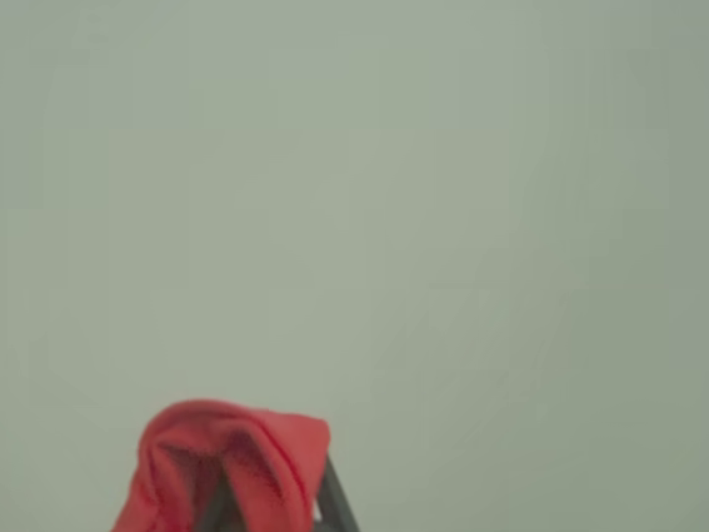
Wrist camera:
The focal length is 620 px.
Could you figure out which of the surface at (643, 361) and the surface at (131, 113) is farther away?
Out of the surface at (643, 361) and the surface at (131, 113), the one further from the camera is the surface at (643, 361).
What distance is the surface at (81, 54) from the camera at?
The depth of the surface at (81, 54) is 59.5 centimeters.
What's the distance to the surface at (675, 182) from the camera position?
The surface at (675, 182) lies at roughly 78.6 centimeters from the camera.
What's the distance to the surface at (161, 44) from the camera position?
The surface at (161, 44) lies at roughly 61.6 centimeters from the camera.
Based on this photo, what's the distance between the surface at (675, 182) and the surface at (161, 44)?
The real-world distance between the surface at (675, 182) and the surface at (161, 44) is approximately 58.4 centimeters.
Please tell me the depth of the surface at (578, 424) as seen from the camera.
By my estimate, the surface at (578, 424) is 78.1 centimeters from the camera.
